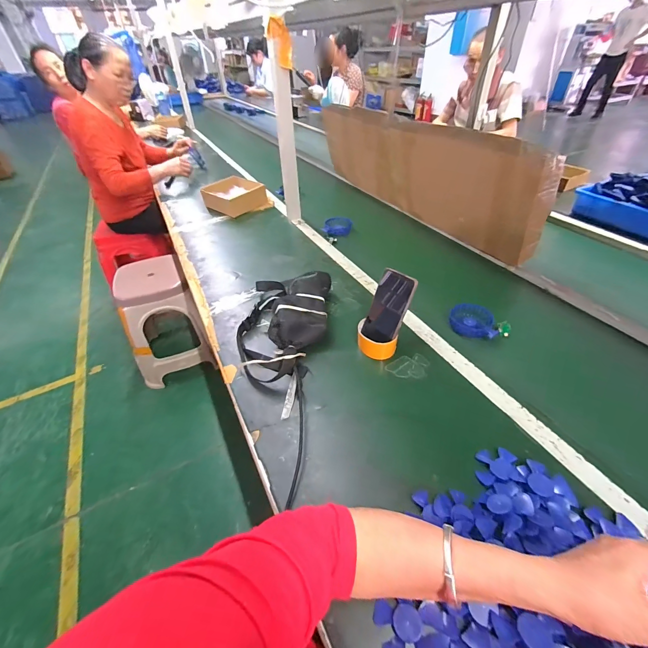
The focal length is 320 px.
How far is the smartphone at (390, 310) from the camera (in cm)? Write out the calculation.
Opposite edges: (402, 273), (375, 341)
Real size parallel to the image plane ≈ 14.8 cm
Size in pixels = √((402 - 375)² + (341 - 273)²) = 73 px
Depth = focal length · real size / size in pixels = 320 · 14.8 / 73 = 64.9 cm
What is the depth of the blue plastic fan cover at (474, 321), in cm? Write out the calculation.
Opposite edges: (448, 321), (495, 321)
Real size parallel to the image plane ≈ 10.4 cm
Size in pixels = 495 - 448 = 47 px
Depth = focal length · real size / size in pixels = 320 · 10.4 / 47 = 70.8 cm
